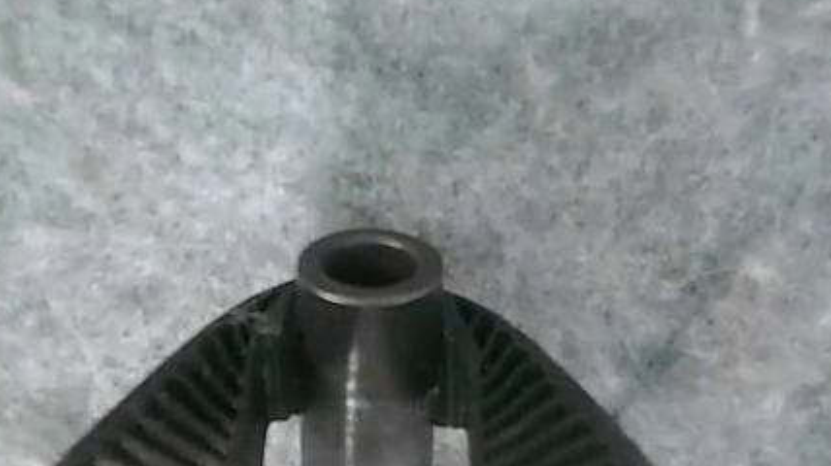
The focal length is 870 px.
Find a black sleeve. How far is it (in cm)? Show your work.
Pixel: (364, 416)
Edge pixels: (311, 374), (441, 374)
Apparent size = 441 − 311 = 130 px
Actual size ≈ 1.7 cm
Distance = focal length × actual size / apparent size = 870 × 1.7 / 130 = 11.4 cm
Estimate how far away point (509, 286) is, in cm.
13.3
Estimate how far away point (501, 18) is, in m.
0.124
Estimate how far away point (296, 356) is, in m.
0.115
